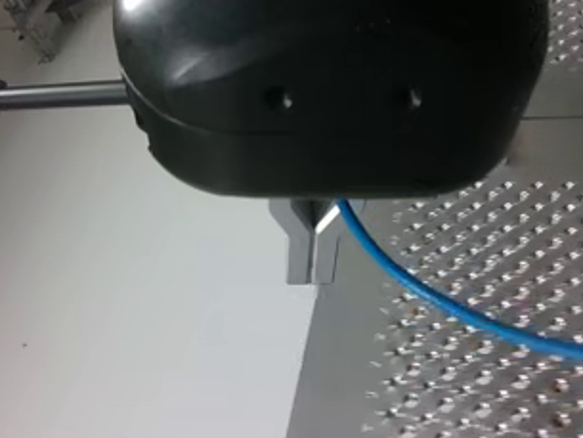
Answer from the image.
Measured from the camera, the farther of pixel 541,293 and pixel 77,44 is pixel 77,44.
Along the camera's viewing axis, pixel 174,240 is 1.40 m out.
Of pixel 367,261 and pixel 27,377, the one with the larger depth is pixel 27,377.
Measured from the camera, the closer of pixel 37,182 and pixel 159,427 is pixel 159,427.
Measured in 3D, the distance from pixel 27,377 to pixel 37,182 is 0.64 m.
